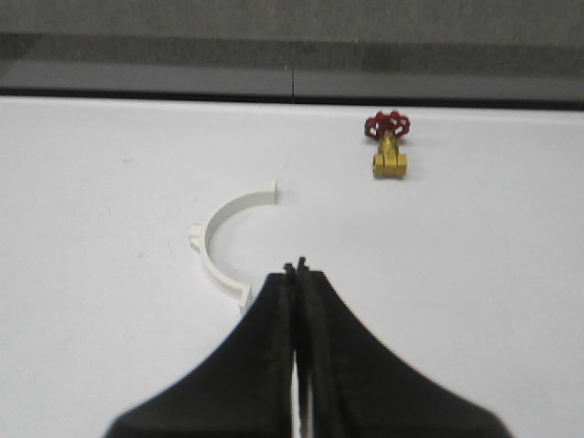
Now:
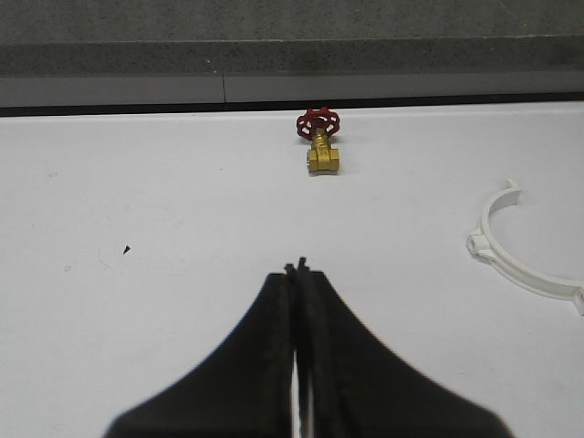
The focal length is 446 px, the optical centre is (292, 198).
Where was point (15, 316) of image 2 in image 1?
[91, 300]
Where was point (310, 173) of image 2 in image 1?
[375, 177]
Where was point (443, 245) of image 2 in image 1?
[511, 268]
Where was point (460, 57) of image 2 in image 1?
[546, 65]
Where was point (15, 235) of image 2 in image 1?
[93, 221]
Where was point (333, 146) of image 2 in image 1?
[401, 150]
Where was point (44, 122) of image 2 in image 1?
[120, 109]
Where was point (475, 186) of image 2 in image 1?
[551, 206]
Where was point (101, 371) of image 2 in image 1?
[168, 363]
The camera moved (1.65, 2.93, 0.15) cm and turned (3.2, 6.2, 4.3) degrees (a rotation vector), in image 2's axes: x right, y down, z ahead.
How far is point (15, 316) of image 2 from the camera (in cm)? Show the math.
In image 1: (91, 300)
Lens distortion: small
With the camera's turn undone = (91, 300) rotated by (-3.2, -6.2, -4.3) degrees = (36, 351)
Shift in y = 351 - 316 = 35 px
Pixels from centre = 351 - 198 = 153 px
Depth = (focal length * move down - pixels from centre * move ahead) / shift = (446 * 2.93 - 153 * 0.15) / 35 = (1306.78 - 22.95) / 35 = 1283.83 / 35 = 36.7 cm
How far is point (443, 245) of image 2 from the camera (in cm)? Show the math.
In image 1: (511, 268)
Lens distortion: small
With the camera's turn undone = (511, 268) rotated by (-3.2, -6.2, -4.3) degrees = (461, 276)
Shift in y = 276 - 245 = 31 px
Pixels from centre = 276 - 198 = 78 px
Depth = (focal length * move down - pixels from centre * move ahead) / shift = (446 * 2.93 - 78 * 0.15) / 31 = (1306.78 - 11.7) / 31 = 1295.08 / 31 = 41.8 cm
